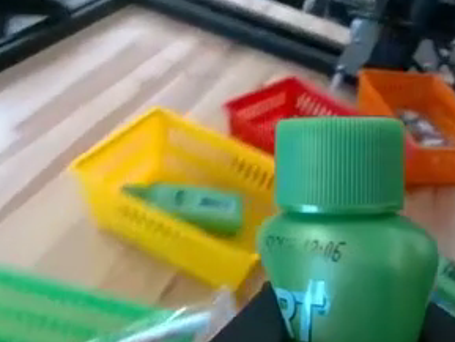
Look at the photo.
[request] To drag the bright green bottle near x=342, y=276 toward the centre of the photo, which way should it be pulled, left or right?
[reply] Left
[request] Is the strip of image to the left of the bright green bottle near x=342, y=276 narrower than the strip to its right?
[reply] No
